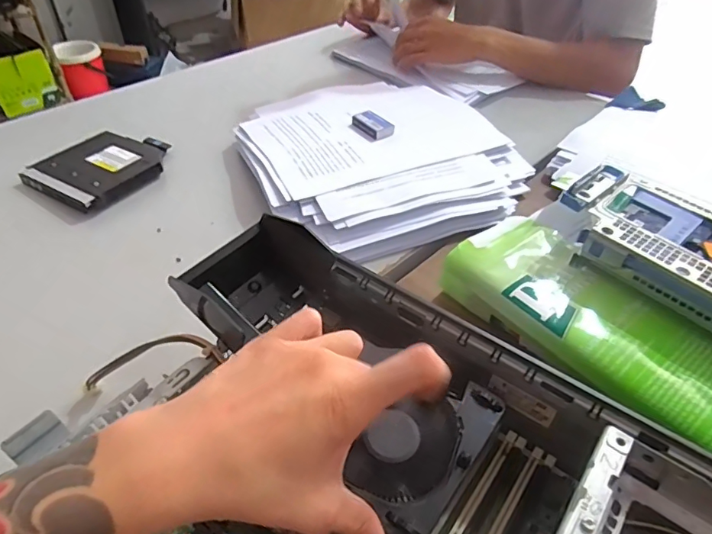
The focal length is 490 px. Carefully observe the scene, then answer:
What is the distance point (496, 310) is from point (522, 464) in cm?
13.0

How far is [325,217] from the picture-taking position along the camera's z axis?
1.703 feet

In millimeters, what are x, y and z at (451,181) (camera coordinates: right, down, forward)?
(111, -98, 567)

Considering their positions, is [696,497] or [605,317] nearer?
[696,497]

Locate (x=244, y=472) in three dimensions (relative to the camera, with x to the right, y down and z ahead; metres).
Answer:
(-0.048, 0.089, 0.213)

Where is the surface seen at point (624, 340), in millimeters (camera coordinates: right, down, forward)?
(209, 57, 383)

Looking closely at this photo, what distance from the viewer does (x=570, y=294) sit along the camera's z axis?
0.42m

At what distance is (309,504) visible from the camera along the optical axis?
229 millimetres

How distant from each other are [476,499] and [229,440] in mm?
202

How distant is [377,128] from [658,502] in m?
0.49

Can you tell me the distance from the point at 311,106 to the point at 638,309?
0.49m

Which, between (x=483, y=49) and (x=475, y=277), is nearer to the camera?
(x=475, y=277)

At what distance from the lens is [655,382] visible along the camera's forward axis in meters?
0.36

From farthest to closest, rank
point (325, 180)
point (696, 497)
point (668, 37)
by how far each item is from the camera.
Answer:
point (668, 37), point (325, 180), point (696, 497)

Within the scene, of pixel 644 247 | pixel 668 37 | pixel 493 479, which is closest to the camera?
pixel 493 479

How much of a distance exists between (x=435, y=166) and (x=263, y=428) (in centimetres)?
43.6

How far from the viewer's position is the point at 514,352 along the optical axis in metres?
0.32

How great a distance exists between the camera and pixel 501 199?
1.909ft

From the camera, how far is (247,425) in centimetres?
21.8

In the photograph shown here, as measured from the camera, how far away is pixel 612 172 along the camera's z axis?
47.4cm

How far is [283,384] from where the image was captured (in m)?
0.23

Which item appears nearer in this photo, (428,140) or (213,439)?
(213,439)

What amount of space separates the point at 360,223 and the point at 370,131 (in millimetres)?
170
